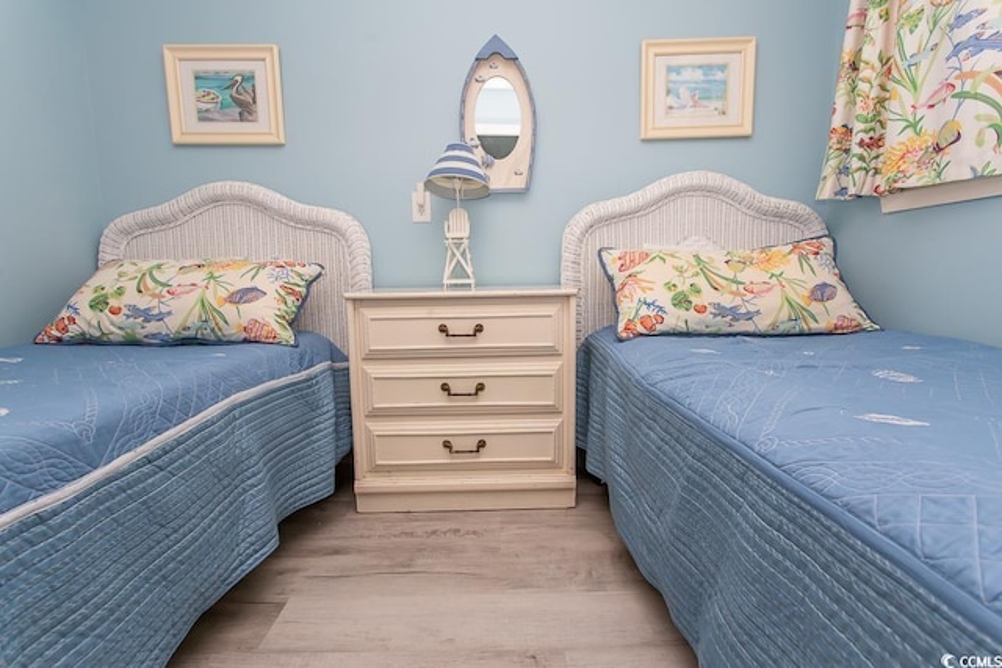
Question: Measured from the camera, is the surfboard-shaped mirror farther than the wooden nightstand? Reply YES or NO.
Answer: YES.

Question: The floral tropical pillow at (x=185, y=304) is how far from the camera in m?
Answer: 1.71 m.

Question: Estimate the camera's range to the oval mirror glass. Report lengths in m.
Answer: 2.09 m.

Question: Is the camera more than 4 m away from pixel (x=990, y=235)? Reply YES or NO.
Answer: NO.

